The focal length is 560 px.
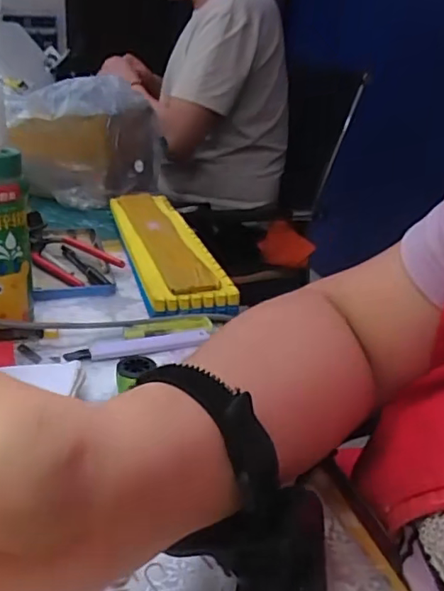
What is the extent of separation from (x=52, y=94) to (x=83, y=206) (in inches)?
6.10

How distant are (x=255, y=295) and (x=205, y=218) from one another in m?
0.232

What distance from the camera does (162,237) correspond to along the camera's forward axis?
0.618 meters

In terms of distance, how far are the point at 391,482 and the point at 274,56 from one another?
41.50 inches

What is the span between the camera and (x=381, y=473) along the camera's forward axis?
30.0 cm

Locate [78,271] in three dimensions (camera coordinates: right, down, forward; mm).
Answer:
(-155, -26, 586)

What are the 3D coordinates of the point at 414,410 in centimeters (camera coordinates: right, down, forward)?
(9.6, 5.9, 29.9)

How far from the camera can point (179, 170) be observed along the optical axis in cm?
122.2

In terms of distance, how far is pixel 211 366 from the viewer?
291 mm

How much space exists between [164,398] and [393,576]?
0.162 m

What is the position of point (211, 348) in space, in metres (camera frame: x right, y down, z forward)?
(-0.007, 0.027, 0.293)

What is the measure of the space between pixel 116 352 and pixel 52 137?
450 mm

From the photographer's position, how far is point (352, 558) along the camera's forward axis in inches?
11.30

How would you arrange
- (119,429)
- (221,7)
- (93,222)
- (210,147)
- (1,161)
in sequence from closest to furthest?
(119,429), (1,161), (93,222), (221,7), (210,147)

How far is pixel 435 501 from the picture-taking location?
0.781 feet

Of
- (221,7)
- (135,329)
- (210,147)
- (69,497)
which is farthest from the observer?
(210,147)

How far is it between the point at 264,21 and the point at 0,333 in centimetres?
87.8

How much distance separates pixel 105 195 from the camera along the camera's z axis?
0.806 m

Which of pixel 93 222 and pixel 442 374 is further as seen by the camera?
pixel 93 222

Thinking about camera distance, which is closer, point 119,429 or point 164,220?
point 119,429

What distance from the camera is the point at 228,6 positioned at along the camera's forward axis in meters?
1.032

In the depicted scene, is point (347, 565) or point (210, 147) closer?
point (347, 565)

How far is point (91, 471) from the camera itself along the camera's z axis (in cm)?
14.6
